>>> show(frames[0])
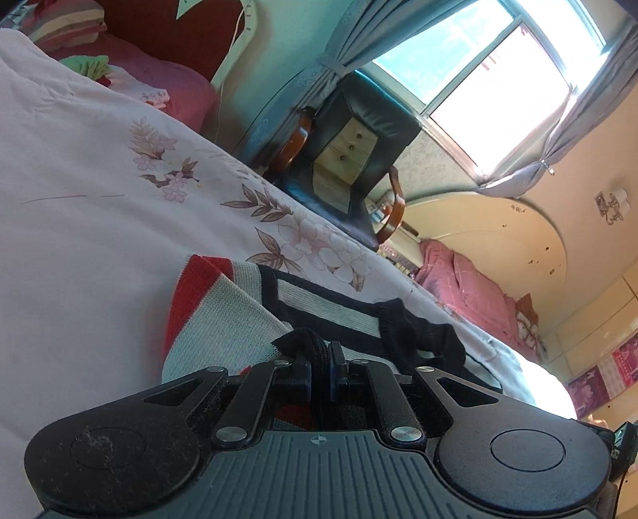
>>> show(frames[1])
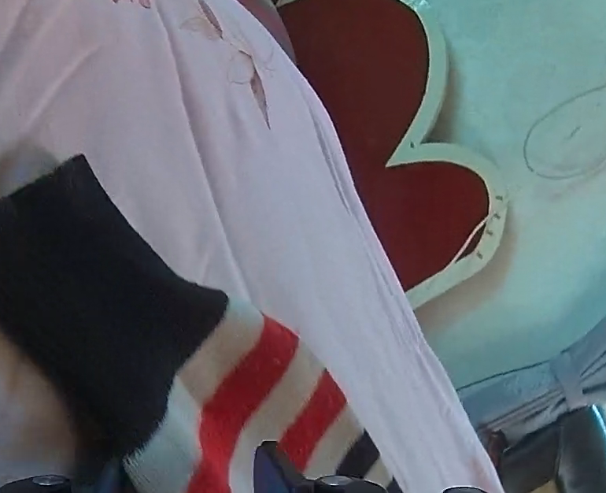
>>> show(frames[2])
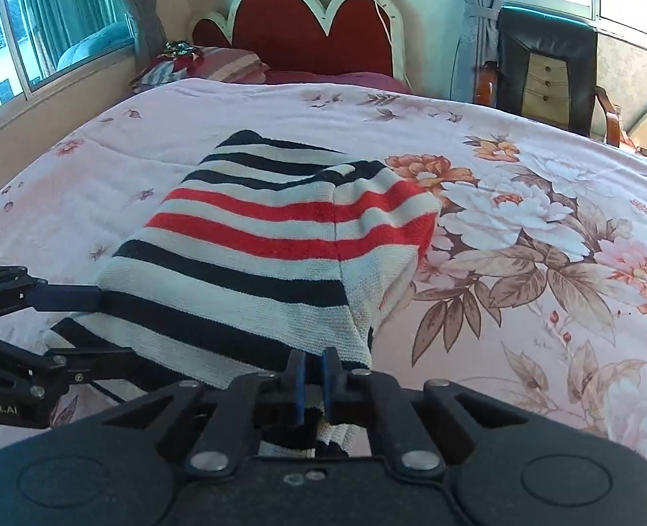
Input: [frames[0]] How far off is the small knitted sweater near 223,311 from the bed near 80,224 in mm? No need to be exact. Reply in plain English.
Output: The estimated distance from the small knitted sweater near 223,311 to the bed near 80,224 is 120 mm.
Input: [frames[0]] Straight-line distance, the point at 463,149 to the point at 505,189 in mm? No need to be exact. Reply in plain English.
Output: The direct distance between the point at 463,149 and the point at 505,189 works out to 339 mm.
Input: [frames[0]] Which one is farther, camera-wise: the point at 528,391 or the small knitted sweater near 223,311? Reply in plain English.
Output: Looking at the point at 528,391 and the small knitted sweater near 223,311, the one further back is the point at 528,391.
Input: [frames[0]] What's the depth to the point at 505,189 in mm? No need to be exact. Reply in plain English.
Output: The z-distance from the camera to the point at 505,189 is 1443 mm.
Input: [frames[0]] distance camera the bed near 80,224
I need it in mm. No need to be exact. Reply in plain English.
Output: The distance from the camera to the bed near 80,224 is 153 mm.
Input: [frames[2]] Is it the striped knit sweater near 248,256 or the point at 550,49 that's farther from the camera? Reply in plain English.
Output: Checking the striped knit sweater near 248,256 against the point at 550,49, the farther from the camera turns out to be the point at 550,49.
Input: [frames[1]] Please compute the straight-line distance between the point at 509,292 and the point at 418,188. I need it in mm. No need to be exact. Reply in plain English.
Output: The 3D distance between the point at 509,292 and the point at 418,188 comes to 411 mm.
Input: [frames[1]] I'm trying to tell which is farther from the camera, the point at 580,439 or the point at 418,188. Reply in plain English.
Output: In terms of distance to the camera, between the point at 580,439 and the point at 418,188 the larger belongs to the point at 418,188.
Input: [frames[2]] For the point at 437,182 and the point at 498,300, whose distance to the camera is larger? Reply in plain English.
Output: Measured from the camera, the farther of the point at 437,182 and the point at 498,300 is the point at 437,182.
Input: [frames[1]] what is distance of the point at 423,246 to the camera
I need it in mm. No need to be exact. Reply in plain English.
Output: The point at 423,246 sits 1745 mm from the camera.
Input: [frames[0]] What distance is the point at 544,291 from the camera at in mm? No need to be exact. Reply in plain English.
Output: The camera is separated from the point at 544,291 by 1976 mm.
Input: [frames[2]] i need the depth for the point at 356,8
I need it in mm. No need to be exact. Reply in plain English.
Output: The camera is separated from the point at 356,8 by 1425 mm.
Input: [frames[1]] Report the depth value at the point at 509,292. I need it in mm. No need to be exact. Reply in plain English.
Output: From the look of it, the point at 509,292 is 1713 mm from the camera.
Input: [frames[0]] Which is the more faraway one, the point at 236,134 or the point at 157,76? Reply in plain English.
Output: Of the point at 236,134 and the point at 157,76, the one sitting further away is the point at 236,134.
